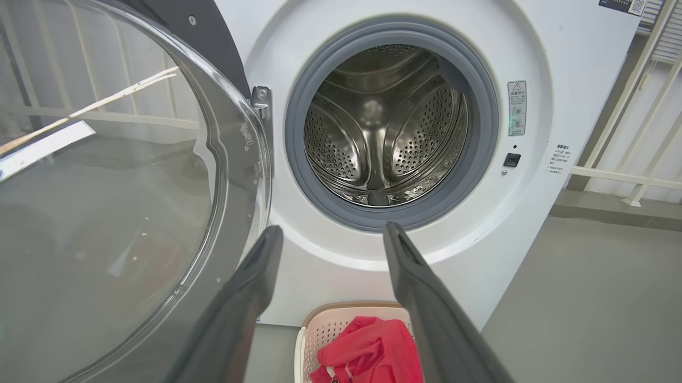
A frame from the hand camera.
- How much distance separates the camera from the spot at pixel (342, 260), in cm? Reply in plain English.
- Estimated at 48.2cm.
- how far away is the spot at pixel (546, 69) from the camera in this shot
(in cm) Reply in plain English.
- Its depth is about 32.8cm.
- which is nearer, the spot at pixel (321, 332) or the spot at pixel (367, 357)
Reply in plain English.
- The closer one is the spot at pixel (367, 357).
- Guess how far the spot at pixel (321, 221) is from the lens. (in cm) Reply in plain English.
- That's 45.7cm.
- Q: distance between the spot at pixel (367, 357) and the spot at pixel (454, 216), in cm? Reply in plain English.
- Roughly 26.4cm.
